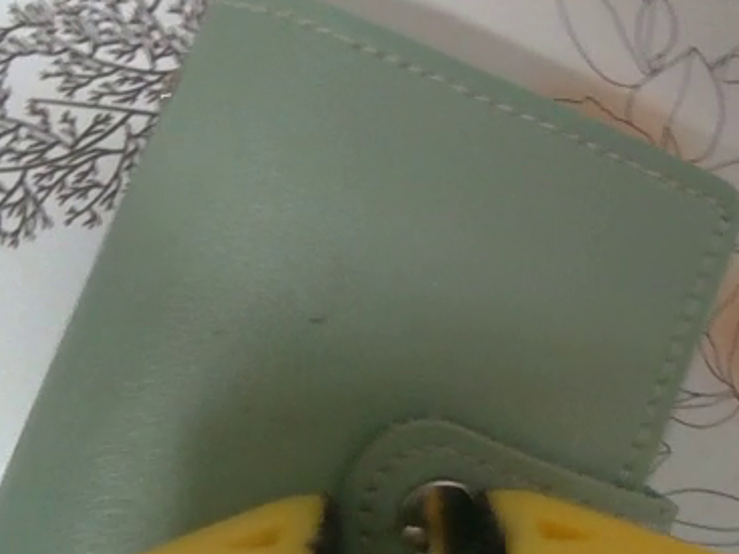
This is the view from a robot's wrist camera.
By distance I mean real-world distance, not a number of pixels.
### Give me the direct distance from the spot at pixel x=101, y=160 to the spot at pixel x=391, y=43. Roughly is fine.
4 cm

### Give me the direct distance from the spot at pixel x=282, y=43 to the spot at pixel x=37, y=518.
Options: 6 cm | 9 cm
6 cm

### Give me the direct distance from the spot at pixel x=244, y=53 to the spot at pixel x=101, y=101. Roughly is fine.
3 cm

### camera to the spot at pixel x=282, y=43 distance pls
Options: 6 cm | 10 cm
10 cm

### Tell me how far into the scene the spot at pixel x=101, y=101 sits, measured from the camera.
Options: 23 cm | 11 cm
11 cm

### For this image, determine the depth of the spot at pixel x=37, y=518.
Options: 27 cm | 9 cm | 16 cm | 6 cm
9 cm

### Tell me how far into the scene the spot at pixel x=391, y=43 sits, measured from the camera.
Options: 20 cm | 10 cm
10 cm

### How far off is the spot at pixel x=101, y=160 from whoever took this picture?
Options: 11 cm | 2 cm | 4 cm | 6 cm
11 cm

